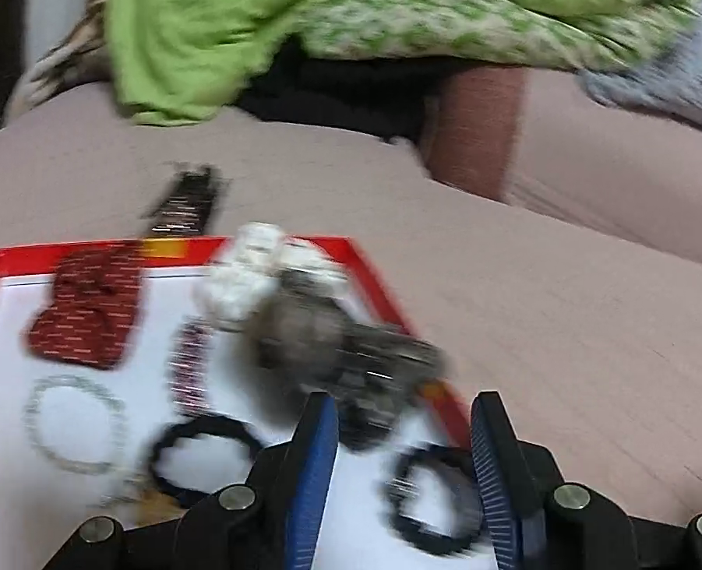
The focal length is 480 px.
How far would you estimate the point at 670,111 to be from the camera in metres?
0.525

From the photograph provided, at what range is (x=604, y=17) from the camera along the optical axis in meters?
0.497

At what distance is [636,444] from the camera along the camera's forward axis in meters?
0.271

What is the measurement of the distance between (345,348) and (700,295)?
0.500 metres

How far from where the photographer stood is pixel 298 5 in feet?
1.792

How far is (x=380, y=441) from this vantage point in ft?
0.742

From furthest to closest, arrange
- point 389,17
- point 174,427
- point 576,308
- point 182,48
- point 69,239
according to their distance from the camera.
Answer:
point 389,17 > point 182,48 > point 576,308 > point 69,239 > point 174,427

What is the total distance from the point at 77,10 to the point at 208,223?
851 millimetres

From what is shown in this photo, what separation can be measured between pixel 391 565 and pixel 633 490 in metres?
0.167

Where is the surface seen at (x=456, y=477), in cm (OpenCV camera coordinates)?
(5.1, 9.7, 22.2)

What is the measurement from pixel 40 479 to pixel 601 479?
306 mm

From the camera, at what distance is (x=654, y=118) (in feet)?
1.767

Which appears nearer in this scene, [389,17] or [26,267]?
[26,267]

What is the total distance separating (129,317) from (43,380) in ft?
0.206

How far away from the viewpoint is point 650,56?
0.504 m

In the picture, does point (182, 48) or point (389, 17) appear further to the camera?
point (389, 17)

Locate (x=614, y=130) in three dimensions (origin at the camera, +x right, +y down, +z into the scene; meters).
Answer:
(0.343, -0.207, 0.540)

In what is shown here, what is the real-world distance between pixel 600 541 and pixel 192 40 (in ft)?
1.879

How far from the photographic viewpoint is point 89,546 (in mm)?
66

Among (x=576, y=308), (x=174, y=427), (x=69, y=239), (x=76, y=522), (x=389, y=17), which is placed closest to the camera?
(x=76, y=522)

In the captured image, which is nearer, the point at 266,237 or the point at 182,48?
the point at 266,237

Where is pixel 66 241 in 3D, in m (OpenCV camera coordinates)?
(-0.225, -0.034, 0.329)

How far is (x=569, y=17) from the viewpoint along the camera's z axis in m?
0.511
